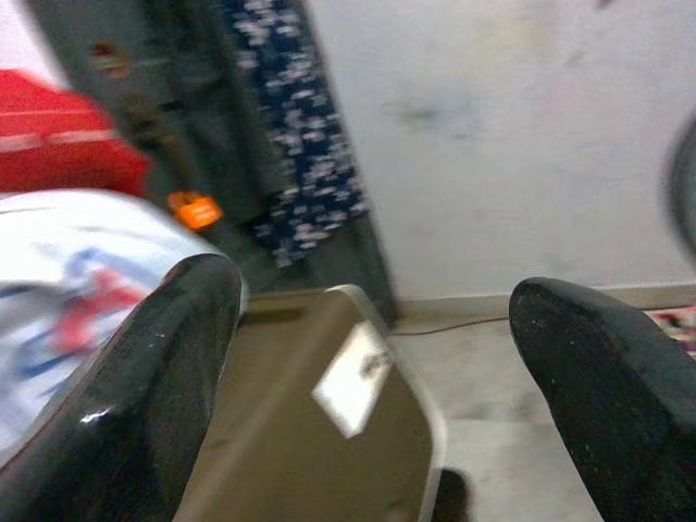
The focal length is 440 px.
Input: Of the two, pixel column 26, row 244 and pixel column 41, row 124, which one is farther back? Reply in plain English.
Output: Given pixel column 26, row 244 and pixel column 41, row 124, the farther one from the lens is pixel column 41, row 124.
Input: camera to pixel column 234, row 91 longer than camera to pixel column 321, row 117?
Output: No.
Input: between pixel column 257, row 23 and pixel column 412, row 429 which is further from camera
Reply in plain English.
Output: As for pixel column 257, row 23 and pixel column 412, row 429, the farther away is pixel column 257, row 23.
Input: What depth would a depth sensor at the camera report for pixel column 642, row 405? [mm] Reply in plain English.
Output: Pixel column 642, row 405 has a depth from the camera of 61 mm.
